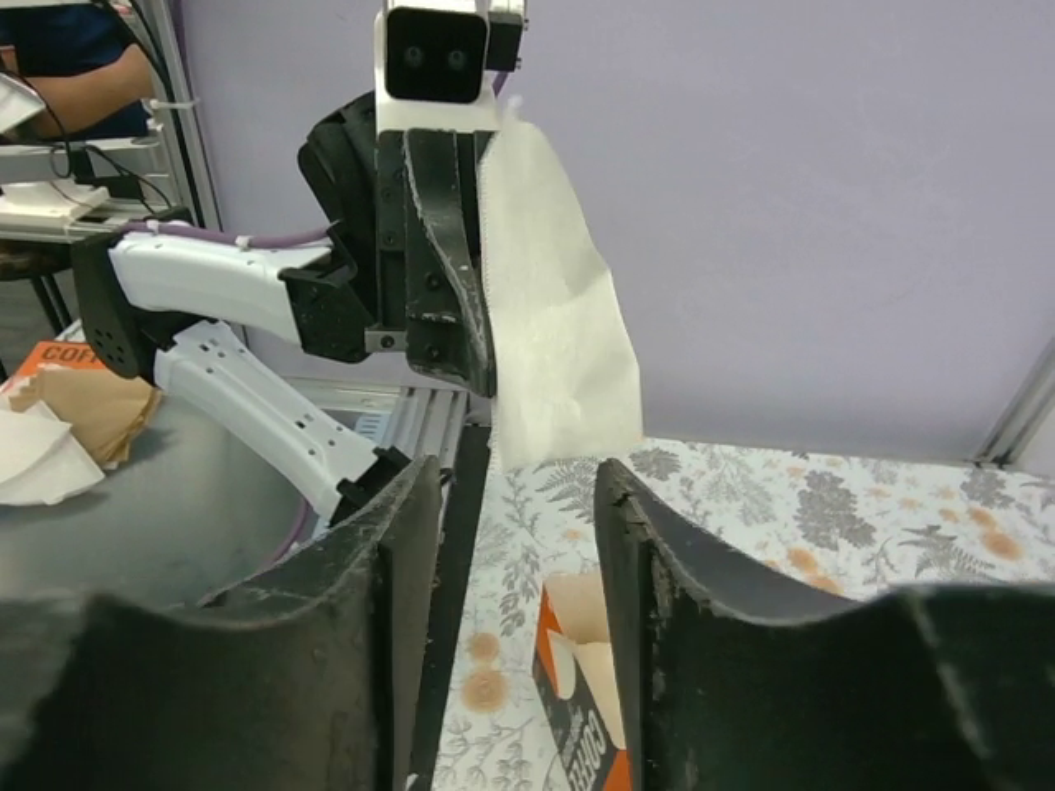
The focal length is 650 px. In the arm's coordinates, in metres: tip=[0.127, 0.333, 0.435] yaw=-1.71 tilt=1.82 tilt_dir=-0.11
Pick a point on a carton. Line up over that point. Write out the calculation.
Carton: pixel (572, 668)
Spot straight below the gripper: below the image
Error right in the image ~ 0.064 m
Error up in the image ~ 0.144 m
Image right, in the arm's axes = (cos(yaw), sin(yaw)) = (cos(-1.71), sin(-1.71)) = (-0.139, -0.990)
Image up, in the arm's axes = (-sin(yaw), cos(yaw)) = (0.990, -0.139)
Move = error right * image right + error up * image up = 0.064 * (-0.139, -0.990) + 0.144 * (0.990, -0.139) = (0.134, -0.083) m
Target = tip + move = (0.127, 0.333) + (0.134, -0.083) = (0.261, 0.250) m
Length of the move = sqrt(0.134**2 + (-0.083)**2) = 0.158 m
Lined up already (within 0.02 m)? 0.158 >= 0.02, so no
